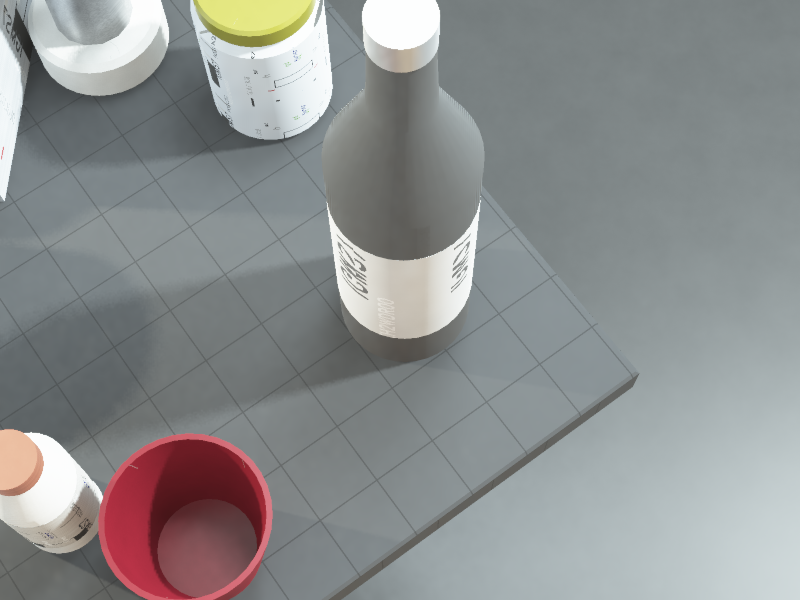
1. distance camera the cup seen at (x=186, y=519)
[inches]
It's roughly 29.6 in from the lens.
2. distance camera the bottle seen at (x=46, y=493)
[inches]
I'd say 26.3 in.
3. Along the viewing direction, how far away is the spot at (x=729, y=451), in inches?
Its depth is about 63.8 in.
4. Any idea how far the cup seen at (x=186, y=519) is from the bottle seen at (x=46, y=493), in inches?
roughly 4.0 in
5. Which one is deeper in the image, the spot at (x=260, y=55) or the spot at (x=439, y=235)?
The spot at (x=260, y=55) is the farther one.
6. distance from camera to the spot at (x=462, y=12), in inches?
That's 72.8 in.
